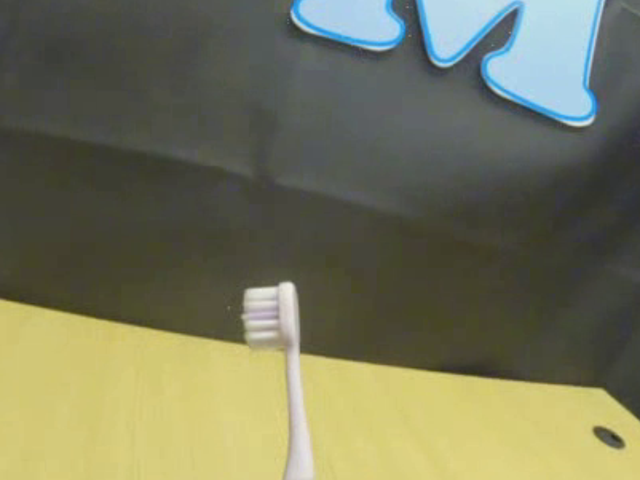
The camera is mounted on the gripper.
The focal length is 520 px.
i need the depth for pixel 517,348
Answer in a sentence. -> It's roughly 717 mm from the lens.
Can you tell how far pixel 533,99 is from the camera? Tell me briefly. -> Maybe 587 mm.
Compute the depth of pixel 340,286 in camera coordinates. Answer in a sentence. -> I'd estimate 596 mm.
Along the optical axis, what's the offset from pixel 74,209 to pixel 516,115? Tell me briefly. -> Approximately 98 mm.
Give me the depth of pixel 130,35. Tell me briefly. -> 459 mm.
